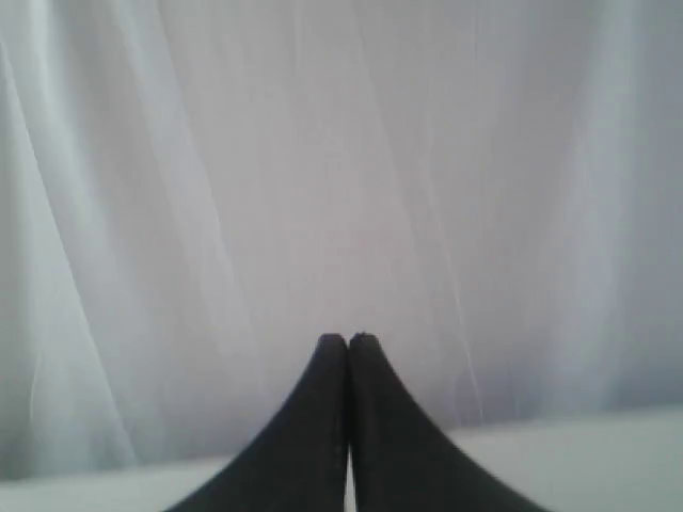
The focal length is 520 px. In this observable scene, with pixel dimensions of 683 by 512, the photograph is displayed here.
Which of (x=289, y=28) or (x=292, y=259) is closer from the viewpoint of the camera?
(x=289, y=28)

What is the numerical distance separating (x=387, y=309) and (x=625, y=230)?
1.027ft

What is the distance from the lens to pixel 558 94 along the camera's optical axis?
0.630 m

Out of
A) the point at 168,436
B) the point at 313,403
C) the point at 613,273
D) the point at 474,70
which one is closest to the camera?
the point at 313,403

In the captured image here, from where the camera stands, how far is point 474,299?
689 mm

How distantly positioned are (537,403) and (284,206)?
1.437ft

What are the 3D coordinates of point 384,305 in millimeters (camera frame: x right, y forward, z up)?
(59, 695, -97)

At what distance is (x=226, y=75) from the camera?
65.7 centimetres

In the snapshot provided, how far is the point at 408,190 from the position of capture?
0.660 m

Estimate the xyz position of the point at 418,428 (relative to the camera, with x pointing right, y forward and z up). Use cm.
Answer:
(1.2, 7.9, -2.9)

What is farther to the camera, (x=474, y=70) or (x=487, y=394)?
(x=487, y=394)

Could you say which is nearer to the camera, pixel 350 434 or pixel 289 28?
pixel 350 434

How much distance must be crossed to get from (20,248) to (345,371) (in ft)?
2.598

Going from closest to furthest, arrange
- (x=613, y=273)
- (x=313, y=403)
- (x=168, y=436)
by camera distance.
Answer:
(x=313, y=403) → (x=613, y=273) → (x=168, y=436)

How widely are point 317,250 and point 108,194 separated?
294 mm

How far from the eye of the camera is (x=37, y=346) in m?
0.776

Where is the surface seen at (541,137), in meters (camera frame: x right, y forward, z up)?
(0.245, 0.643, 0.116)

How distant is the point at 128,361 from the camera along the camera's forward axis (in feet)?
2.492

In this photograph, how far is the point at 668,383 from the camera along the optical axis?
703 mm

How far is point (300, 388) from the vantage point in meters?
0.091

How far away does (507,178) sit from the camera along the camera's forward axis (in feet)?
2.151

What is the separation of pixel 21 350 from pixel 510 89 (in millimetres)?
769

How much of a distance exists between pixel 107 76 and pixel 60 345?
39.1 centimetres
